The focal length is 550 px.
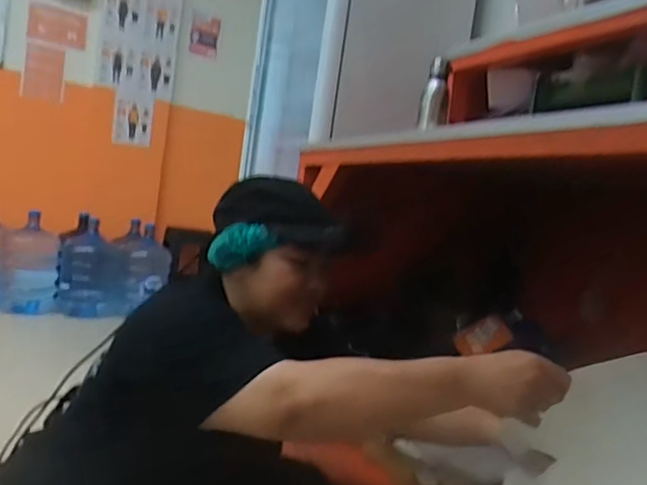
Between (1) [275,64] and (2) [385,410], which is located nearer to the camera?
(2) [385,410]

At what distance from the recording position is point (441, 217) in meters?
1.359

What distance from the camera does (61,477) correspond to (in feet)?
2.759

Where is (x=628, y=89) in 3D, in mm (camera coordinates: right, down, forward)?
(556, -279, 1012)

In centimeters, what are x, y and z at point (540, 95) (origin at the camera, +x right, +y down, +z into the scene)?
(48.1, -32.5, 122.9)

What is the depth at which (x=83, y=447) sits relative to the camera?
86.4 centimetres

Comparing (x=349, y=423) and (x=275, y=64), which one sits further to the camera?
(x=275, y=64)

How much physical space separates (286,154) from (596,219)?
3.796ft

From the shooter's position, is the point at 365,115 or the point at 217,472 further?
the point at 365,115

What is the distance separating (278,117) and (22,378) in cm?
113.2

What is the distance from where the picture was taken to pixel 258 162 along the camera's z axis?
2025 millimetres

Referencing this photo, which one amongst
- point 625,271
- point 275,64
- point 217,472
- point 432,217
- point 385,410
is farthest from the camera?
point 275,64

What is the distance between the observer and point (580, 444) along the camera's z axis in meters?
0.694

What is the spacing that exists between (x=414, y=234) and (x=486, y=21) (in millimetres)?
619

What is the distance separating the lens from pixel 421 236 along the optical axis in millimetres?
1395

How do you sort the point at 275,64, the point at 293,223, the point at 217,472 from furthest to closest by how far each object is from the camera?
1. the point at 275,64
2. the point at 217,472
3. the point at 293,223

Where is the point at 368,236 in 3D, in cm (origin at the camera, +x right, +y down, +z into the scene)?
(11.8, -1.6, 145.0)

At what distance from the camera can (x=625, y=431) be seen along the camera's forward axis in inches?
25.57

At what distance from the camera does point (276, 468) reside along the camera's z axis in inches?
37.67

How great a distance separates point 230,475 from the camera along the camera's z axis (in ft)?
3.050

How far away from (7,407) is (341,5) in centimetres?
132.7

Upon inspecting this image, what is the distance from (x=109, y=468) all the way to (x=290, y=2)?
4.916ft

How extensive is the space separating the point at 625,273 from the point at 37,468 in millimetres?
1062
